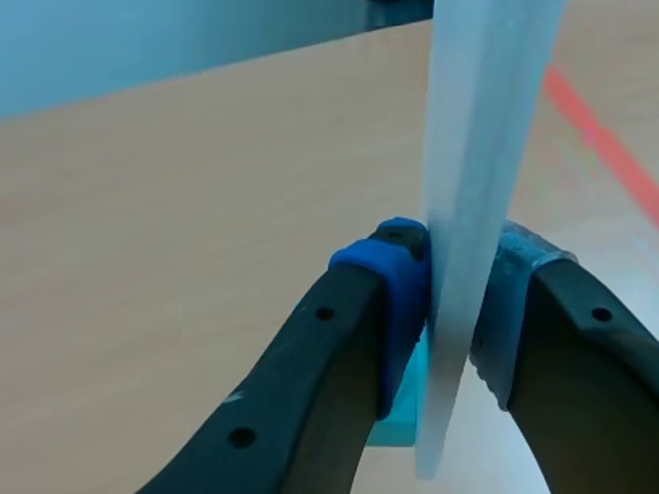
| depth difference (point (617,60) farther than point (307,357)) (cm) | 34.5 |
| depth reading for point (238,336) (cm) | 33.7 |
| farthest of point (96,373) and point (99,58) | point (99,58) |
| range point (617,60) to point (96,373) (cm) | 38.9 |
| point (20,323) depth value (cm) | 36.6 |
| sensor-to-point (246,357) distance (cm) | 32.8 |
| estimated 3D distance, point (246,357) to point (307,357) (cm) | 25.1 |
